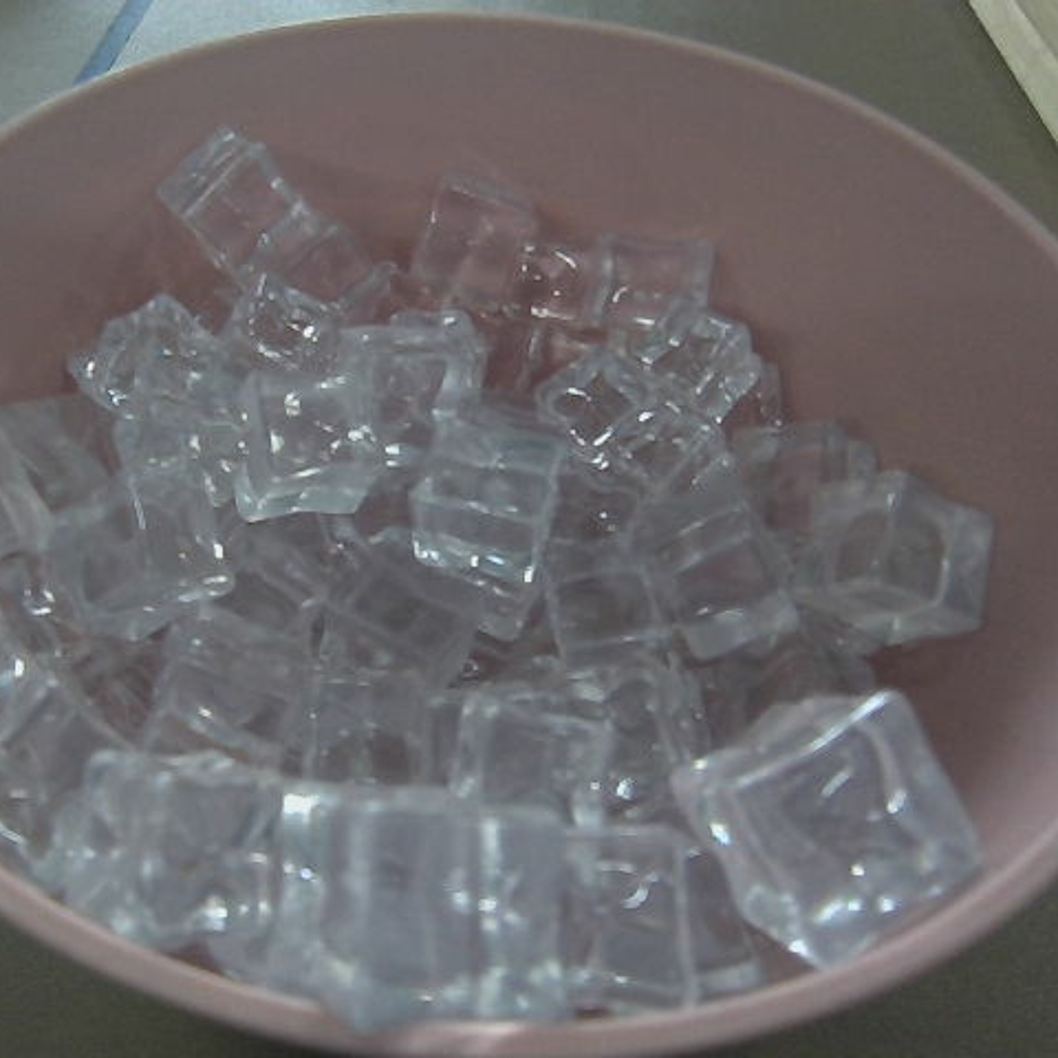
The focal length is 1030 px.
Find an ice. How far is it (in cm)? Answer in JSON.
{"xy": [891, 563], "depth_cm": 17.6}
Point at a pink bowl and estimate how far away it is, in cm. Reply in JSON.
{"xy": [926, 320], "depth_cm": 19.1}
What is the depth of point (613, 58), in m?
0.214
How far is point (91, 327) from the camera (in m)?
0.214
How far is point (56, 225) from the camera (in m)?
0.202
